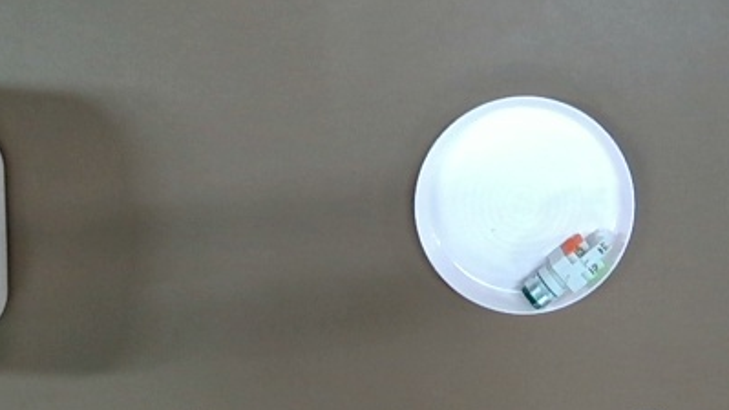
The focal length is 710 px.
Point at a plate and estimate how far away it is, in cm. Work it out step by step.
Pixel: (523, 176)
Endpoints: (415, 205), (633, 205)
Size in pixels = 633 − 415 = 218 px
Real size ≈ 18.3 cm
Depth = focal length × real size ÷ size in pixels = 710 × 18.3 ÷ 218 = 59.6 cm
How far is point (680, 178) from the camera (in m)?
0.60
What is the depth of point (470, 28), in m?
0.59
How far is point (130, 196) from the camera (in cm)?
61.7
